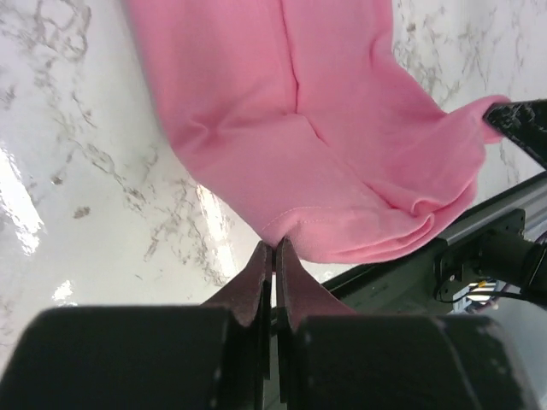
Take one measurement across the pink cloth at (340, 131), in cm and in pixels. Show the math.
Physical size: about 22.8 cm
Edge pixels: (166, 131), (495, 131)
Apparent size = 495 - 166 = 329 px
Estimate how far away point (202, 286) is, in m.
0.279
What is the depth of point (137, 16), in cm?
21.1
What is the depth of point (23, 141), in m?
0.200
